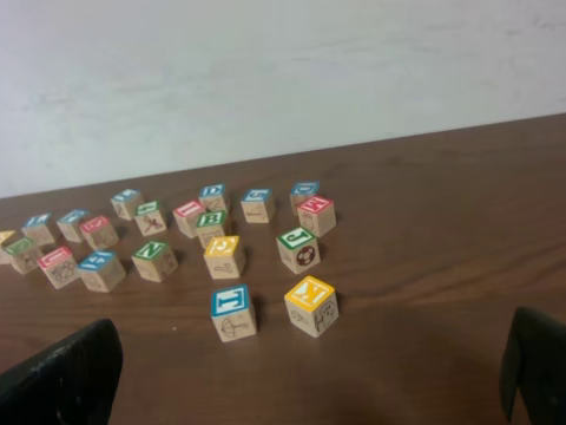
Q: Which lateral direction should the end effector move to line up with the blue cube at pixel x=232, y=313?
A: left
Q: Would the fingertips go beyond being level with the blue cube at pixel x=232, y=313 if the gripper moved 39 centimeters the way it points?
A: Yes.
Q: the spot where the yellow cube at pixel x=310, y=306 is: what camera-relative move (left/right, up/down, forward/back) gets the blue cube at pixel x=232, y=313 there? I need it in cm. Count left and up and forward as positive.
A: -6.1, +0.8, -0.8
